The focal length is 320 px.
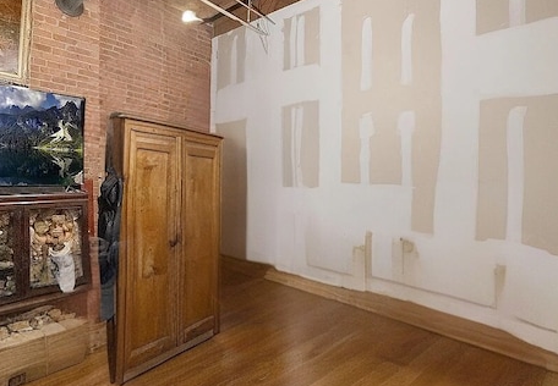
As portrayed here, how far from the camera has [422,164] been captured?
2529 mm

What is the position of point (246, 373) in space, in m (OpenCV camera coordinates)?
(-0.21, 1.13, 2.03)

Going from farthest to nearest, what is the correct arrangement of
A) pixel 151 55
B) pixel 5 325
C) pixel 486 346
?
pixel 151 55, pixel 486 346, pixel 5 325

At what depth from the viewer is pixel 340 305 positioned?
3.00m

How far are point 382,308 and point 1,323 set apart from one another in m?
2.73

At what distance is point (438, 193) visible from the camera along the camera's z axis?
247 centimetres

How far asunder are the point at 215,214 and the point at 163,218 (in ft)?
1.62

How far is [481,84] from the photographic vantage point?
2.26 m

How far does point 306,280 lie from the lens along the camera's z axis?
328cm

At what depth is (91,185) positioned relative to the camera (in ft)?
7.10

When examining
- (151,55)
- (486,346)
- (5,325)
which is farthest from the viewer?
(151,55)

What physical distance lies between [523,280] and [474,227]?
0.43m

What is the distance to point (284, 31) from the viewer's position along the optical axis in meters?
3.31

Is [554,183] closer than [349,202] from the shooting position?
Yes

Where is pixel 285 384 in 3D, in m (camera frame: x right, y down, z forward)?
(0.04, 1.12, 1.92)

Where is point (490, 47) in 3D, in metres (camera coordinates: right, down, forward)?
(1.46, -1.02, 2.22)

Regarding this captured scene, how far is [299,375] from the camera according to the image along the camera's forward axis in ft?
6.56

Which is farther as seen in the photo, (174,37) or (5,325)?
(174,37)

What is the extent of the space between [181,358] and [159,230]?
897 mm

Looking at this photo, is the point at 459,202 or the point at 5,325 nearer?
the point at 5,325

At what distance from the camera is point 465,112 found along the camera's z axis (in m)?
2.34

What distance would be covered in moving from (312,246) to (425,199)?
1.18 meters

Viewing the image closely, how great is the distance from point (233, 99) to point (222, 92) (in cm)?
19
